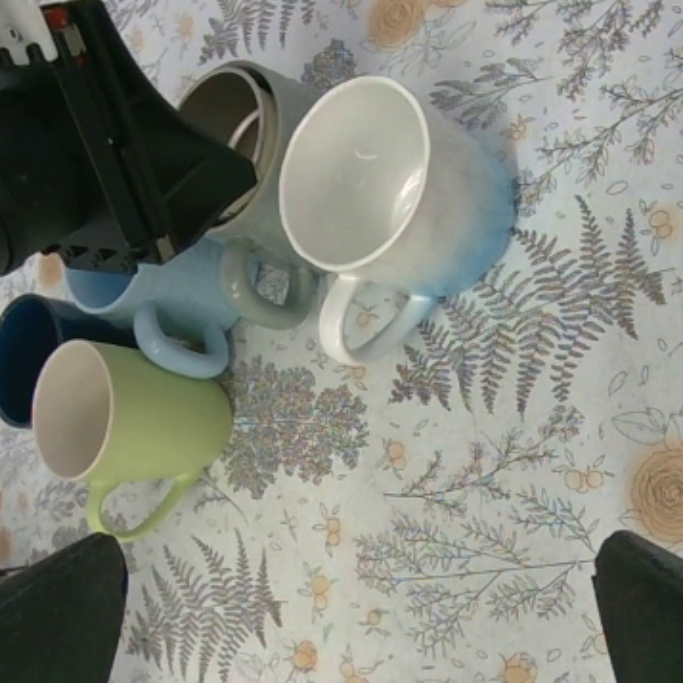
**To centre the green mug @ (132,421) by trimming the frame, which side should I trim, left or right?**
Right.

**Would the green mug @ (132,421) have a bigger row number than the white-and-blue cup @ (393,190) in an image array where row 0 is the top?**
Yes.

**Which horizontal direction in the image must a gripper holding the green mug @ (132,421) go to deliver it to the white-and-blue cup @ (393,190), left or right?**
Right.

